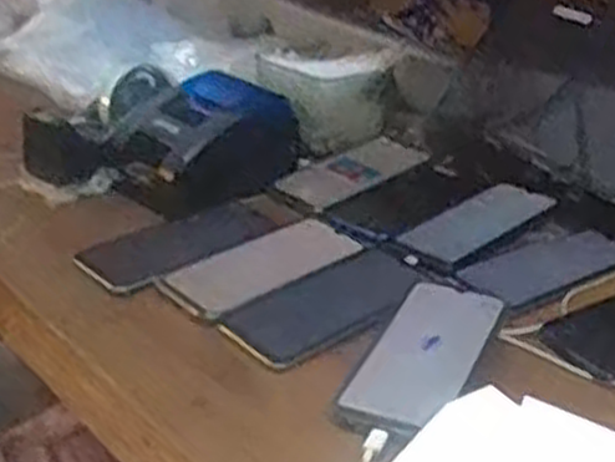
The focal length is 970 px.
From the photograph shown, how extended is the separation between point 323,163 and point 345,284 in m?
0.213

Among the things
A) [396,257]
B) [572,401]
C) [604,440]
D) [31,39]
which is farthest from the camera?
[31,39]

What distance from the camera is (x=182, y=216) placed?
2.898 ft

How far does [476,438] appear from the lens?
22.42 inches

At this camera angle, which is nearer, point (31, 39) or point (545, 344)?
point (545, 344)

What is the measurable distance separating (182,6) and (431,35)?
16.85 inches

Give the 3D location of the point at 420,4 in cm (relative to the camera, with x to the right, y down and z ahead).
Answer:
(13.2, -26.5, 112.7)

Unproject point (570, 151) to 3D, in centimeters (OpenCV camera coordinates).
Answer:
(29.4, -8.9, 106.0)

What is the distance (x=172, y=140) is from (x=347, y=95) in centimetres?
20.8

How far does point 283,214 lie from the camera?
2.998 ft

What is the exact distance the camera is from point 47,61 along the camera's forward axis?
120.3 centimetres

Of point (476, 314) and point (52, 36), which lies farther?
point (52, 36)

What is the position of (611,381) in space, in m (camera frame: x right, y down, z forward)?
(0.216, 0.107, 0.670)

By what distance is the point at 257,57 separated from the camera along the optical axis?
1.024 meters

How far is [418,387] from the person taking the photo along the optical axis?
64.6 cm

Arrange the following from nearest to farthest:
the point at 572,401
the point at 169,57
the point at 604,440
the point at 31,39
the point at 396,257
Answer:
the point at 604,440 → the point at 572,401 → the point at 396,257 → the point at 169,57 → the point at 31,39

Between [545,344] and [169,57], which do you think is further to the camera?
[169,57]

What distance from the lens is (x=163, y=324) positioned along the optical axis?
0.750 meters

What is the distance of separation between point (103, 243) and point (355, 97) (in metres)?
0.308

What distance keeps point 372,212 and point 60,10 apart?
0.576 meters

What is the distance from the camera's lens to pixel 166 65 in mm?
990

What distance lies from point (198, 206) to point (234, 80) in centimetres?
14.8

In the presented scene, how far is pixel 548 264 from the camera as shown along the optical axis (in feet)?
2.694
